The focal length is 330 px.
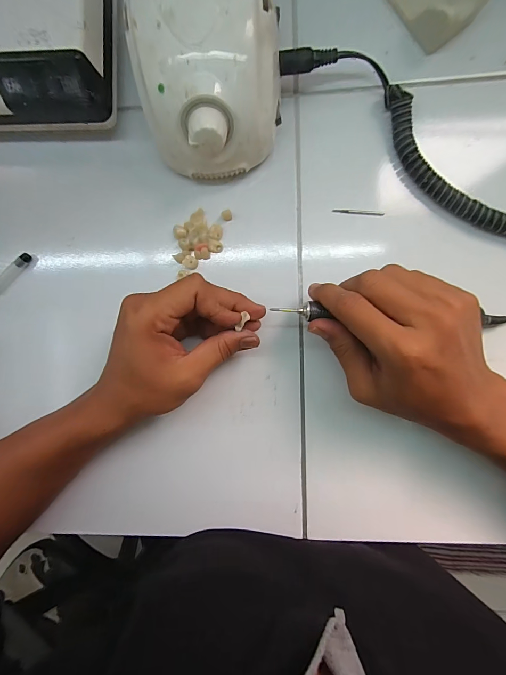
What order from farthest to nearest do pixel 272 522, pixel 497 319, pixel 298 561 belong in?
1. pixel 272 522
2. pixel 497 319
3. pixel 298 561

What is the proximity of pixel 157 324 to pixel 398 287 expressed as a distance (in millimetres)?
165

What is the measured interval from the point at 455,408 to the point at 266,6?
0.306 m

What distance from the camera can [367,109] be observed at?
0.281 m

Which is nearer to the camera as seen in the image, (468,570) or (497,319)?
(497,319)

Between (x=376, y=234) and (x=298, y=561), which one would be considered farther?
(x=376, y=234)

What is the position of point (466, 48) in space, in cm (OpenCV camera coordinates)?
(17.9, -24.1, 27.3)

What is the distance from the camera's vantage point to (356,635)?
0.642 feet

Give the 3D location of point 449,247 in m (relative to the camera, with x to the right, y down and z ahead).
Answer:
(0.170, -0.078, 0.282)

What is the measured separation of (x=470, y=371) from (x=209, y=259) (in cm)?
22.4

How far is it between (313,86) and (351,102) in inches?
1.43

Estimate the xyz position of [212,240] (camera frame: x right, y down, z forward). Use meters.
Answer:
(-0.036, -0.087, 0.292)

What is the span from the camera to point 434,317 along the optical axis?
20.2 centimetres

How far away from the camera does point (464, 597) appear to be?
255 mm

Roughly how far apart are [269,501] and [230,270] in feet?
0.729

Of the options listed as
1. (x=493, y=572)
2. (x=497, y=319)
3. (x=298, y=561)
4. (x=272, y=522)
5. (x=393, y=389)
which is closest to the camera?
(x=393, y=389)

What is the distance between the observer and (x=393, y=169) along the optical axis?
27.9cm

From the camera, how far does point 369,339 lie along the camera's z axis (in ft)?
0.704

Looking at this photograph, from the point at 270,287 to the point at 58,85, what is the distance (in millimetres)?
219

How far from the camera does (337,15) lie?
28.0 centimetres

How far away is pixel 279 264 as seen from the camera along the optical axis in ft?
0.978

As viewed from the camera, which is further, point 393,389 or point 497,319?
point 497,319

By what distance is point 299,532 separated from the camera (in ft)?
1.010
